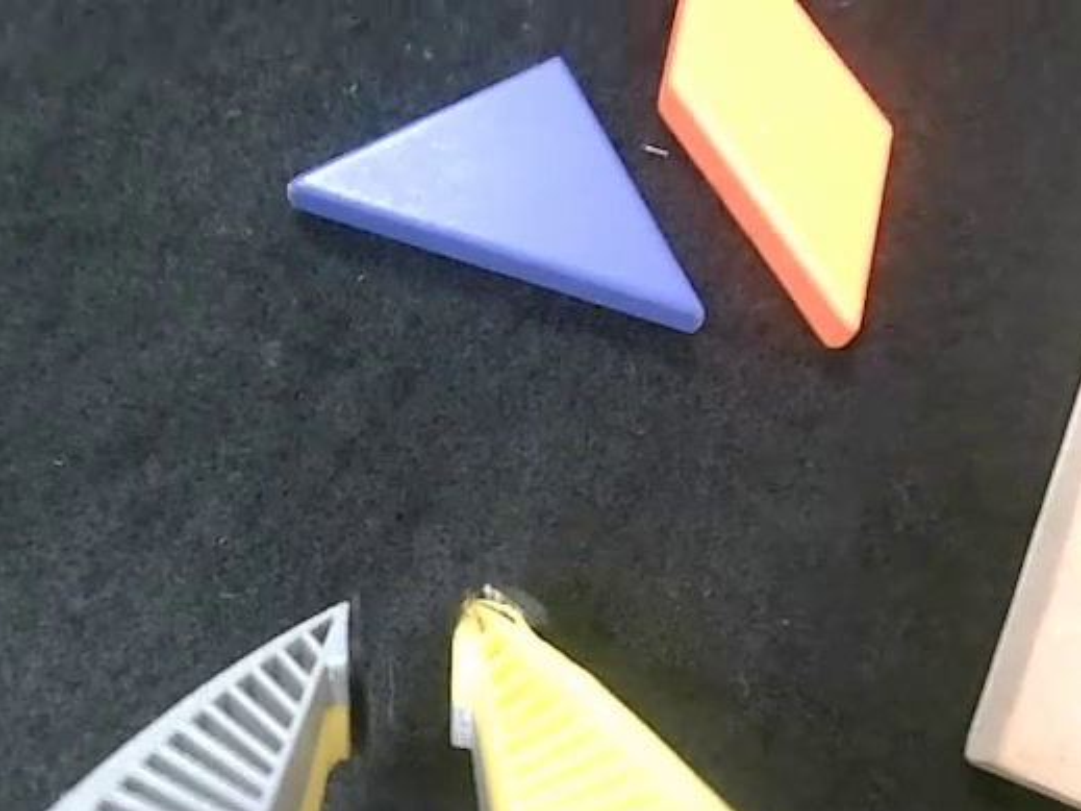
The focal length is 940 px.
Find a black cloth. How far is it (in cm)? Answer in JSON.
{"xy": [169, 415], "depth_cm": 14.7}
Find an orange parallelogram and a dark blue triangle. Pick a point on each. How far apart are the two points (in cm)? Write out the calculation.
Orange parallelogram: pixel (763, 103), depth ≈ 14.2 cm
Dark blue triangle: pixel (507, 182), depth ≈ 14.1 cm
Gap in the image plane ≈ 4.0 cm
Depth gap = 14.2 - 14.1 = 0.1 cm
Straight-line distance = sqrt(gap in the image plane^2 + depth gap^2) = sqrt(4.0^2 + 0.1^2) = 4.0 cm
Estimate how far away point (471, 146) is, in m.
0.14
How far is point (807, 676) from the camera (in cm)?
13.8
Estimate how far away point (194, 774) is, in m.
0.10
